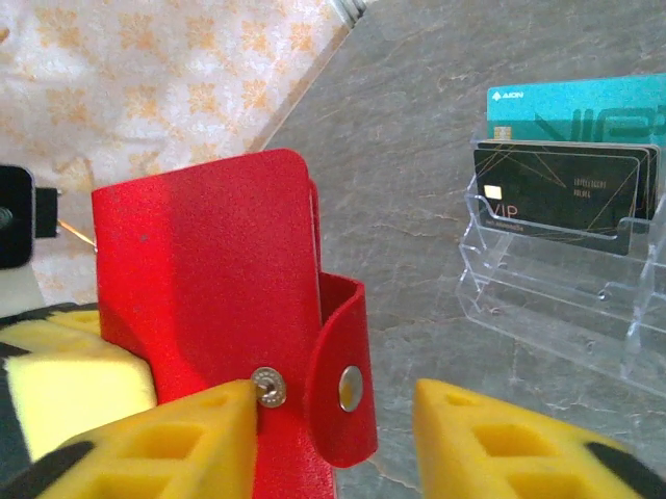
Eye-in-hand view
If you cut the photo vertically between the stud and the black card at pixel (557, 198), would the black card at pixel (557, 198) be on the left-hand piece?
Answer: No.
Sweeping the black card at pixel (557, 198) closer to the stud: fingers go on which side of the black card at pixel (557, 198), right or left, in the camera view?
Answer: Right.
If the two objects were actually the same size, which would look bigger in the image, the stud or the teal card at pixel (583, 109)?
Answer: The stud.
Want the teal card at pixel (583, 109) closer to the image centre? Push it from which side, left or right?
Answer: Right.
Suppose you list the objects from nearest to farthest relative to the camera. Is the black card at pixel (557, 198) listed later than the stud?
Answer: Yes.
